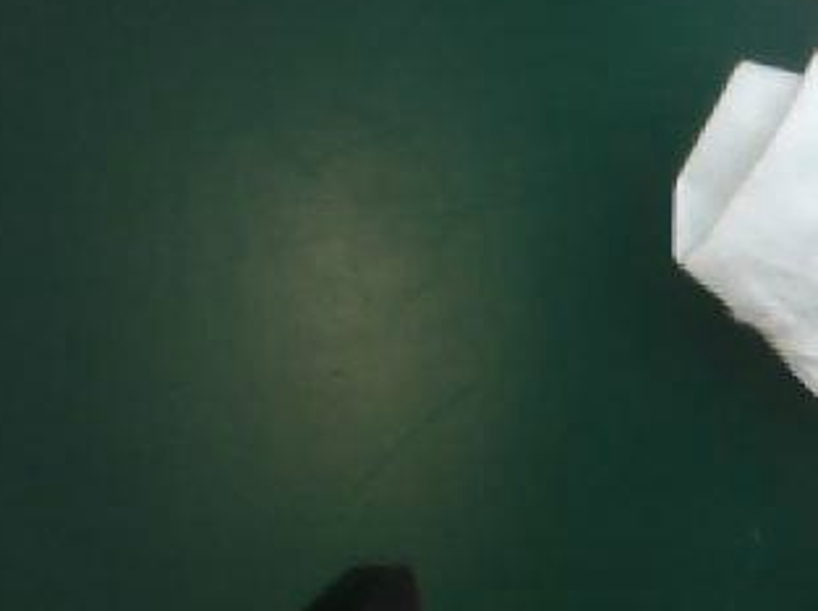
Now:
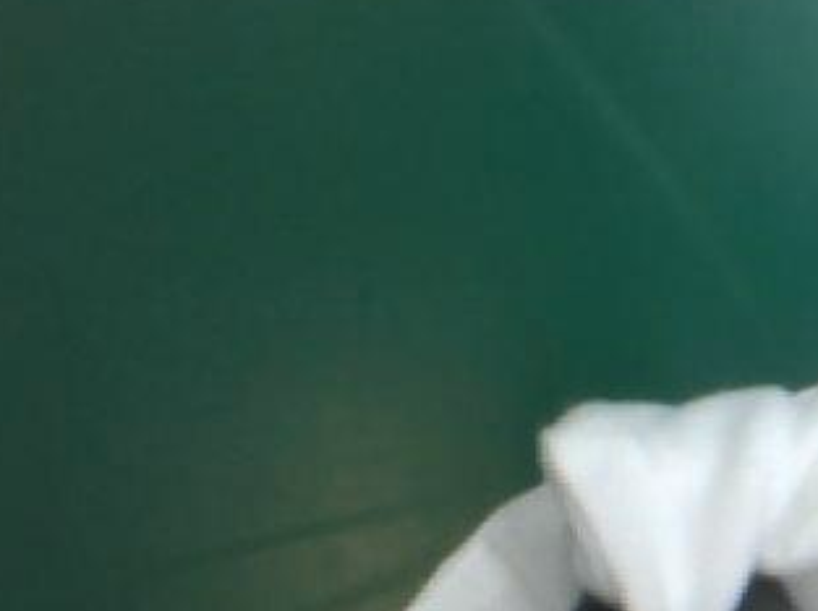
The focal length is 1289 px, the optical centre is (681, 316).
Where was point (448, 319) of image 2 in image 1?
out of view
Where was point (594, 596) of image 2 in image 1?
on the gripper
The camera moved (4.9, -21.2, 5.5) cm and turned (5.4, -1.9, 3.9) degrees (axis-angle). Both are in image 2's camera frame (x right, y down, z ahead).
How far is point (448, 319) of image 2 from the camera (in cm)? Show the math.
Same point in image 1: out of view, so can't triangulate
Depth: about 15.0 cm
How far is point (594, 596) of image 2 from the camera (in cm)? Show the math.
Same point in image 1: it moves with the camera, so can't triangulate
Depth: about 10.8 cm
